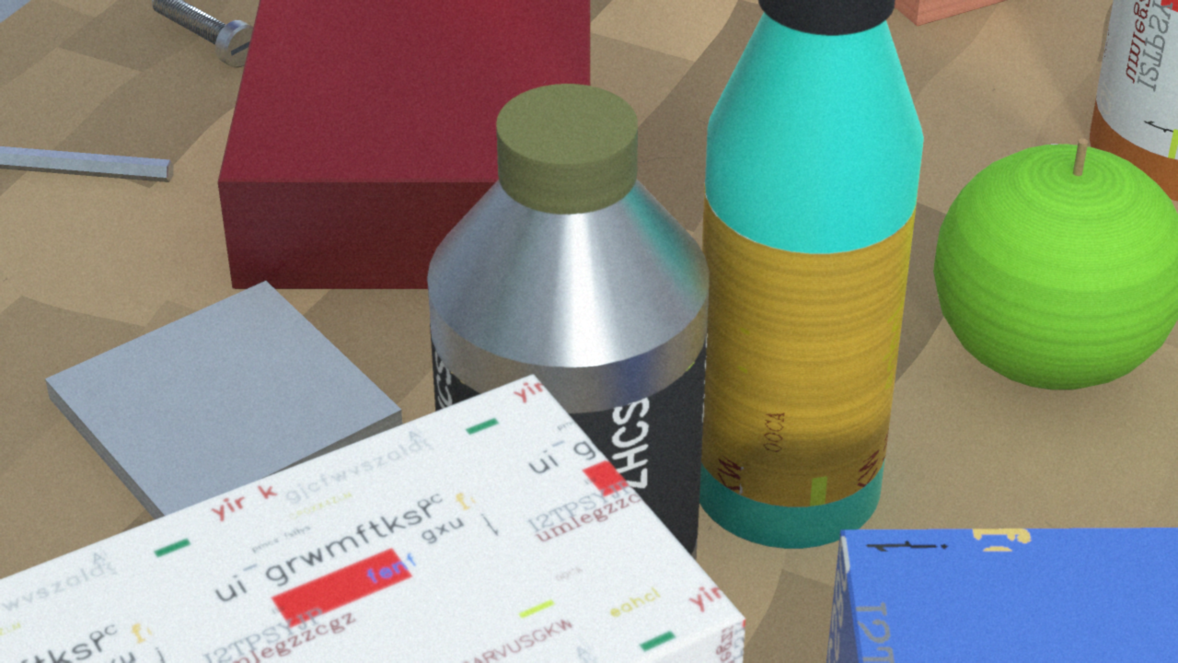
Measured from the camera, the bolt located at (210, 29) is 71.2 cm away.
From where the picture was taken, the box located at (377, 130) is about 61.4 cm away.
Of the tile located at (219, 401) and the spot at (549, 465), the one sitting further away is the tile located at (219, 401).
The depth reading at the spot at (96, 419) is 56.8 cm.
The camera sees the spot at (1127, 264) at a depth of 54.7 cm.
